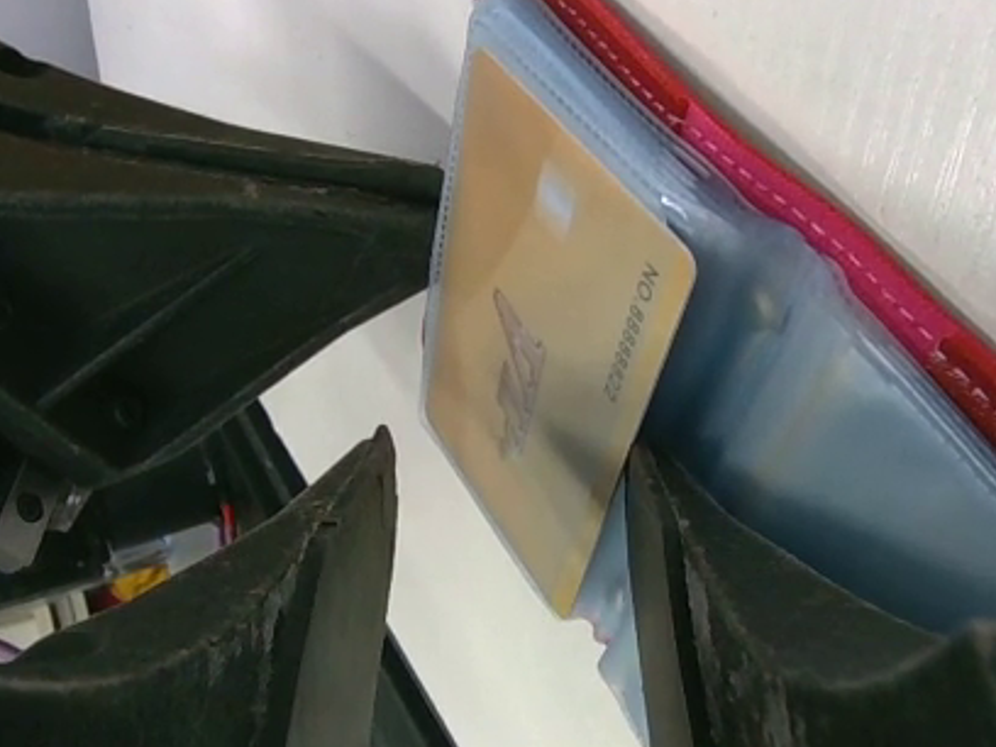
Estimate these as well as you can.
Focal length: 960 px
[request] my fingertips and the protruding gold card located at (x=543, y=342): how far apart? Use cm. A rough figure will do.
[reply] About 2 centimeters.
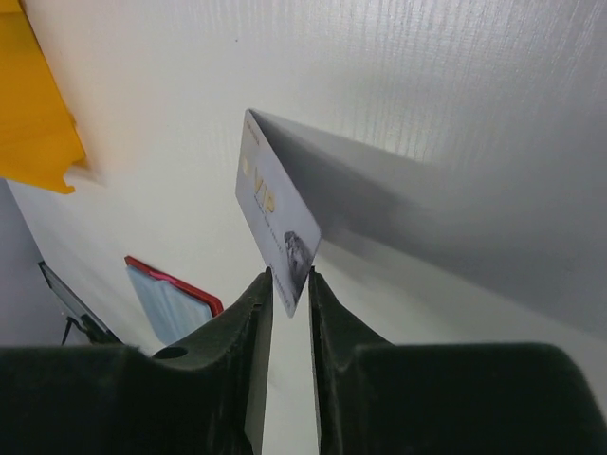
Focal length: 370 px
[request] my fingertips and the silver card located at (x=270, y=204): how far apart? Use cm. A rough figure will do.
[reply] About 3 centimeters.
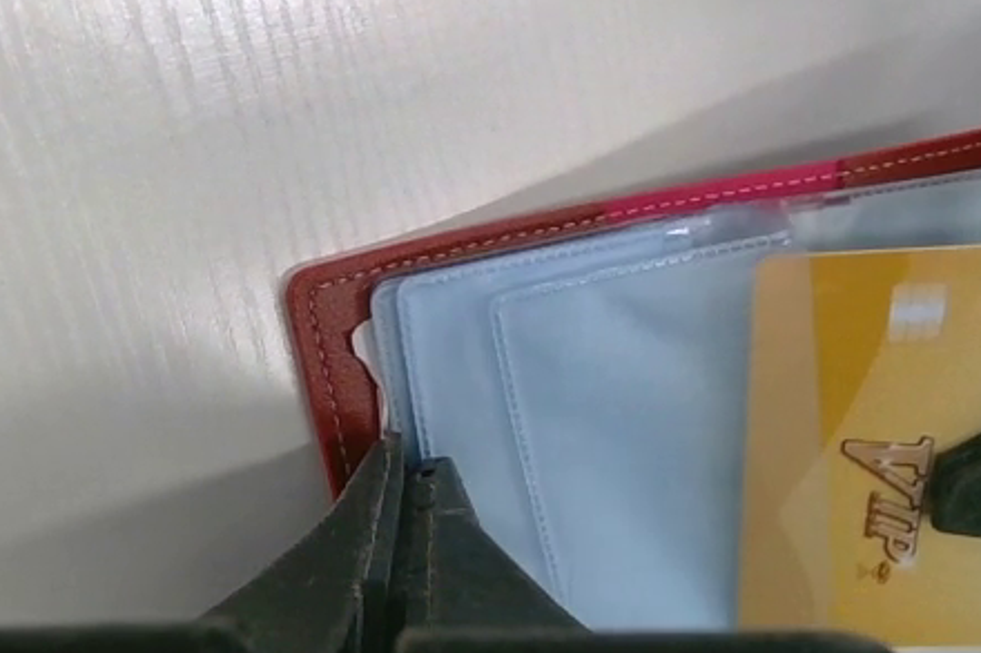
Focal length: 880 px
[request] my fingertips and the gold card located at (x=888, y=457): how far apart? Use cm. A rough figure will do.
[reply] About 8 centimeters.
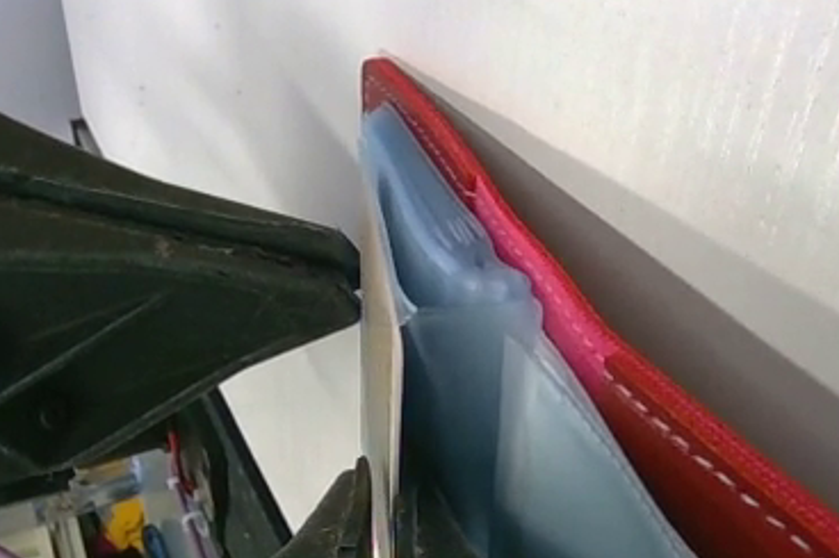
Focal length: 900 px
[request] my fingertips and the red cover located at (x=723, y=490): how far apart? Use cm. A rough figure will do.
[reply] About 7 centimeters.
